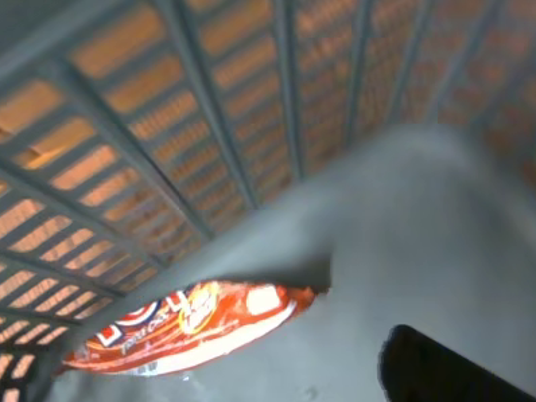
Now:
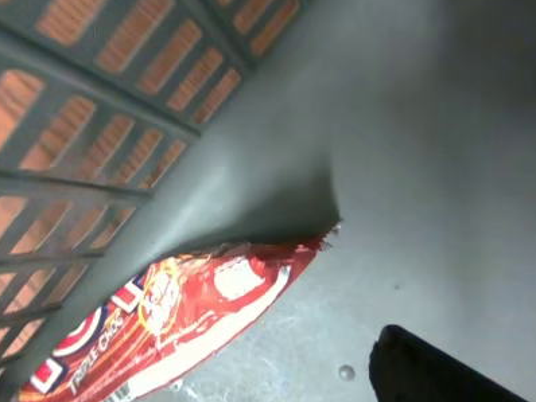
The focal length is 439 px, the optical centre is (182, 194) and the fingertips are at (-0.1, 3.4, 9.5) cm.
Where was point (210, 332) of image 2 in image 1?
[229, 336]
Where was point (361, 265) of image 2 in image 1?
[336, 320]
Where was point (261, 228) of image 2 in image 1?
[278, 279]
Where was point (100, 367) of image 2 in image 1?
[144, 342]
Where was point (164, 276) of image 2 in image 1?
[206, 292]
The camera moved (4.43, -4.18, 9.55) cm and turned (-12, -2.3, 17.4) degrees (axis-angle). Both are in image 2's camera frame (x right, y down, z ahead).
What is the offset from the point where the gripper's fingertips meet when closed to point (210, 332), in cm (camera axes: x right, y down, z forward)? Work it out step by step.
Same point in image 1: (229, 336)
Lens distortion: small
Without the rotation = (229, 336) rotated by (12, 2.3, -17.4) degrees = (270, 219)
Parallax in y = 219 - 332 = -113 px
Pixels from centre = 219 - 194 = 25 px
Depth = (focal length · move down - pixels from centre · move ahead) / parallax = (439 · (-4.18) - 25 · 9.55) / (-113) = (-1835.02 - 238.75) / (-113) = -2073.77 / (-113) = 18.4 cm
Right of the camera = (x - centre x) · depth / focal length = (210 - 182) · 18.4 / 439 = 1.2 cm
Down from the camera = (y - centre y) · depth / focal length = (332 - 194) · 18.4 / 439 = 5.8 cm
From the fingertips = (right, down, depth) - fingertips = (1.2, 5.8, 18.4) - (-0.1, 3.4, 9.5) = (1.3, 2.4, 8.9) cm
Would the fingertips close on that exact spot? no
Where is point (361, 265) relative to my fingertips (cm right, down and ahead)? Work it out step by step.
Same point in image 1: (336, 320)
Lens distortion: small
Without the rotation = (336, 320) rotated by (12, 2.3, -17.4) degrees = (368, 174)
Parallax in y = 174 - 265 = -91 px
Pixels from centre = 174 - 194 = -20 px
Depth = (focal length · move down - pixels from centre · move ahead) / parallax = (439 · (-4.18) - (-20) · 9.55) / (-91) = (-1835.02 - (-191)) / (-91) = -1644.02 / (-91) = 18.1 cm
Right of the camera = (x - centre x) · depth / focal length = (361 - 182) · 18.1 / 439 = 7.4 cm
Down from the camera = (y - centre y) · depth / focal length = (265 - 194) · 18.1 / 439 = 2.9 cm
From the fingertips = (right, down, depth) - fingertips = (7.4, 2.9, 18.1) - (-0.1, 3.4, 9.5) = (7.5, -0.5, 8.6) cm
Would the fingertips close on that exact spot? no
